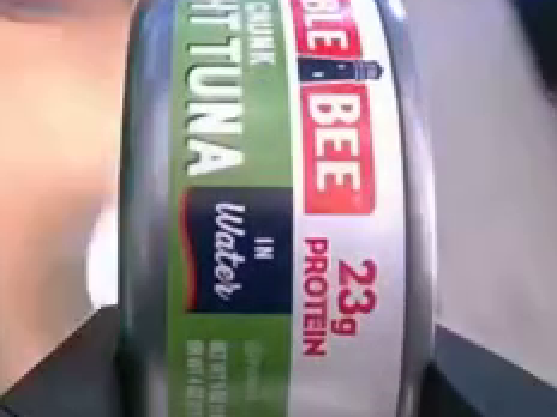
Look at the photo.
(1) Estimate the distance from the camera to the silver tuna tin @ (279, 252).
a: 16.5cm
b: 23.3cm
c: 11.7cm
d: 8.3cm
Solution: d
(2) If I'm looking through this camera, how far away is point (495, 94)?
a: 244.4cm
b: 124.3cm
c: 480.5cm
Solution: a
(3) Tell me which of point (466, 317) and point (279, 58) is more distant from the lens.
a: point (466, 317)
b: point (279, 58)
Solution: a
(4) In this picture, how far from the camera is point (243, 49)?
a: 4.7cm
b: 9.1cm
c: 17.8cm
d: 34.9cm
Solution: b
